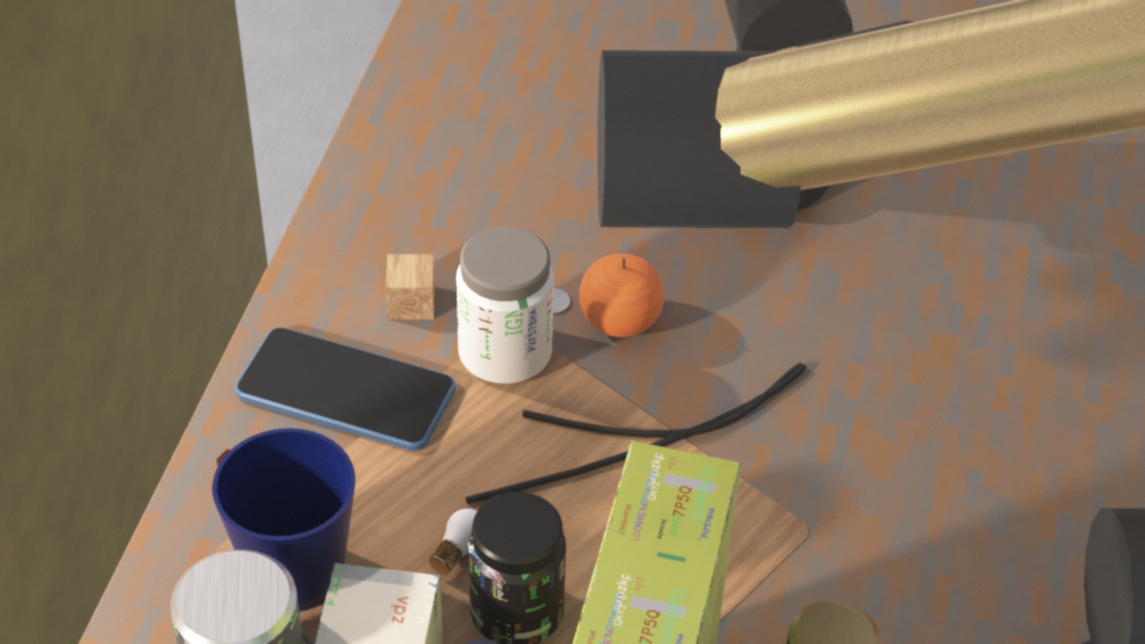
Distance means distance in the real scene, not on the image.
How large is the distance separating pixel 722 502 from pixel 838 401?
361 millimetres

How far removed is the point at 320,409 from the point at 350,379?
0.034m

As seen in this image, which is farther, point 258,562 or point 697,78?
point 258,562

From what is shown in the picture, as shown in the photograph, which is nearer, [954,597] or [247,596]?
[247,596]

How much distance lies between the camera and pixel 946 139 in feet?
3.245

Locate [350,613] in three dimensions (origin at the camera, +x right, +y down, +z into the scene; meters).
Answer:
(-0.135, 0.177, 1.229)

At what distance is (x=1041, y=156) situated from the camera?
5.361 ft

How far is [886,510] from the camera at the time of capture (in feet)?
4.541

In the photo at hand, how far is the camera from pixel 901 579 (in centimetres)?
134.5

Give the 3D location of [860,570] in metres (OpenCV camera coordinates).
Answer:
(0.192, 0.166, 1.349)

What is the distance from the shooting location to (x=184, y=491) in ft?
4.531

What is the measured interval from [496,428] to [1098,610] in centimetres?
45.4

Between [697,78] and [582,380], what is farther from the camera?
[582,380]

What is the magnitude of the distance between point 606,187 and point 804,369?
46.0cm

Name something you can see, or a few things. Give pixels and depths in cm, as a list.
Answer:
- bulb (453, 542): 132.9 cm
- jar (504, 305): 139.1 cm

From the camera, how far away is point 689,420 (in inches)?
56.49

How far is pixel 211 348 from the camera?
219.7 centimetres

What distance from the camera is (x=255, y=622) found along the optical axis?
1178 millimetres
